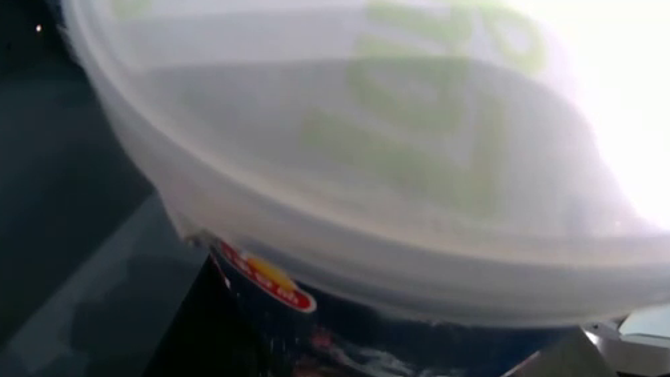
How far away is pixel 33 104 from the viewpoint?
0.31 metres

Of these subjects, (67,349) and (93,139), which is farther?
(93,139)

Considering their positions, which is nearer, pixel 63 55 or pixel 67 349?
pixel 67 349

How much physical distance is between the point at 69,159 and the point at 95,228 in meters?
0.06

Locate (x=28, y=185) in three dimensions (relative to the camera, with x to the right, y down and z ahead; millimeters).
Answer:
(-194, -2, 274)

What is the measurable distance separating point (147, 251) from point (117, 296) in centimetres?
3.1

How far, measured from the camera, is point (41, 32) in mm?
336

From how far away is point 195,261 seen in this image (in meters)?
0.27

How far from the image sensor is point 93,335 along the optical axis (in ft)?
0.76

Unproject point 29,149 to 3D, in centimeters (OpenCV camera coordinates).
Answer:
(-20.3, -2.6, 28.9)

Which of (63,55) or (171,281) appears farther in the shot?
(63,55)

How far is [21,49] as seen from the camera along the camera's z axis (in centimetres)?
32.7

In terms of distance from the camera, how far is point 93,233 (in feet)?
0.87

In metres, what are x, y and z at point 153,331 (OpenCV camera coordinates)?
(-0.100, 0.079, 0.239)

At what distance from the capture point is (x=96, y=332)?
0.763 ft

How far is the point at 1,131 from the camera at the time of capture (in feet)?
0.96

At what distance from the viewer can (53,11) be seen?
337 millimetres

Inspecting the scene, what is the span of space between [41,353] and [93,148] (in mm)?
138

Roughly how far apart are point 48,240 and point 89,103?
11.5 cm

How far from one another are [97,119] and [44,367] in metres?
0.17
